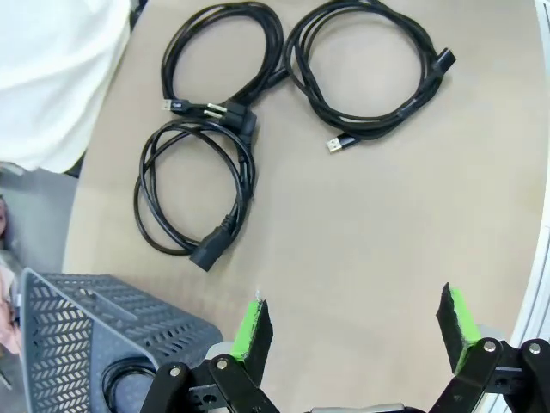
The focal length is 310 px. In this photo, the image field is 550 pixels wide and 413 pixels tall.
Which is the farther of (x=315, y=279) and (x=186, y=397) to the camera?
(x=315, y=279)

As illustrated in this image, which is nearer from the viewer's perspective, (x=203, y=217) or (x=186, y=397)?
(x=186, y=397)

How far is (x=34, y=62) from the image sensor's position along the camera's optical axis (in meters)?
0.28

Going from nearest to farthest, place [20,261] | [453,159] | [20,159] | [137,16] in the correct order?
[453,159] < [20,159] < [137,16] < [20,261]

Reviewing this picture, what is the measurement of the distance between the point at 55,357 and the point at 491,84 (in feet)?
2.06

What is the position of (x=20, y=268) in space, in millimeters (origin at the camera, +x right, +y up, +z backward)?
(-1910, -427, -1736)

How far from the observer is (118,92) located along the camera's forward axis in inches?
15.95

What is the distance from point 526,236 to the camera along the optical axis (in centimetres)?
24.2

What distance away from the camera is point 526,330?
231 millimetres

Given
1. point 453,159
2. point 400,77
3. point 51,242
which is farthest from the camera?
point 51,242

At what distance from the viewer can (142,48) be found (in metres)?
0.40

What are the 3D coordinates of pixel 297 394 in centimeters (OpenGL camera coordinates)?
(2.3, -19.5, -29.3)

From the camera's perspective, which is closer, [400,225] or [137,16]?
[400,225]

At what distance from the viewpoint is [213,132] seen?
347 mm

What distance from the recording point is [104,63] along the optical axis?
38.1 centimetres

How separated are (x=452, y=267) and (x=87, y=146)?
1.754 feet

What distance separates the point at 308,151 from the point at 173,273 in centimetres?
20.6

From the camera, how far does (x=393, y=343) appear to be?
0.895 feet

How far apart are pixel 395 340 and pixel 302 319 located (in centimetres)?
9.6

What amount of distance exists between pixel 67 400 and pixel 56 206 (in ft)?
5.94

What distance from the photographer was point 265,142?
1.076ft

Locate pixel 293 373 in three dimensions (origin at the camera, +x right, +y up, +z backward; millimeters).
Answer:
(19, -170, -297)

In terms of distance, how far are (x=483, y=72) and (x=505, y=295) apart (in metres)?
0.24
